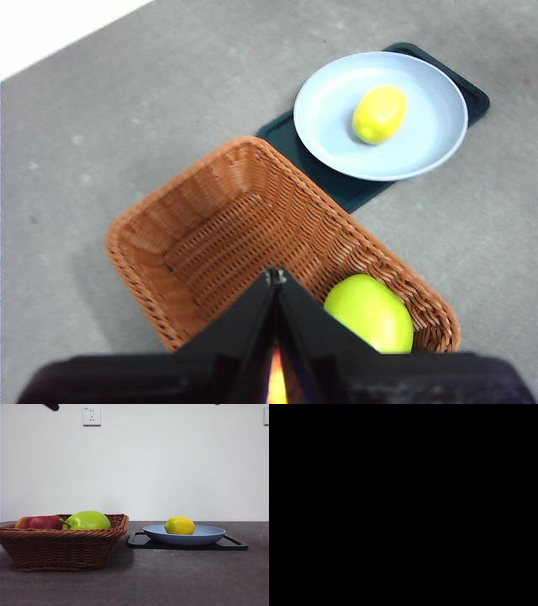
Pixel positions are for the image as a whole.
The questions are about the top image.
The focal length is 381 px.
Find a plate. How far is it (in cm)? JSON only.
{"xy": [437, 126], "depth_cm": 46.4}
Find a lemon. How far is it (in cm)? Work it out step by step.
Position in the image: (380, 113)
Endpoints: (360, 139), (399, 89)
Size in the image = sqrt((399 - 360)^2 + (139 - 89)^2) = 63 px
Real size: about 7.0 cm
Distance from the camera = focal length * real size / size in the image = 381 * 7.0 / 63 = 42.3 cm
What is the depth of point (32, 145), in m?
0.534
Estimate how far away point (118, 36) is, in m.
0.630
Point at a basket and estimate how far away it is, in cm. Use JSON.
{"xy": [228, 228], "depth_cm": 42.7}
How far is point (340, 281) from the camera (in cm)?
37.8
